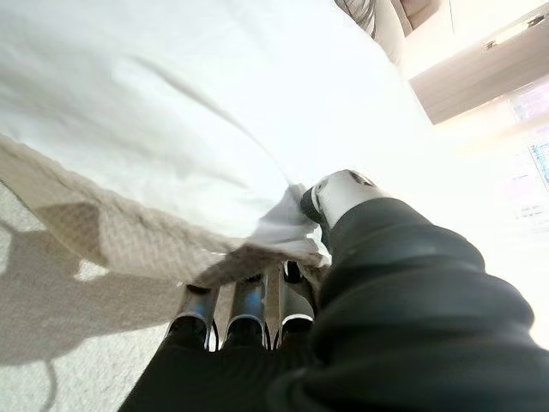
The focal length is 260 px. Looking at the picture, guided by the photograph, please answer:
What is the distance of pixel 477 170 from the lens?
1.961 m

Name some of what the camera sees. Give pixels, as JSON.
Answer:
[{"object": "white cloth", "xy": [274, 227]}]
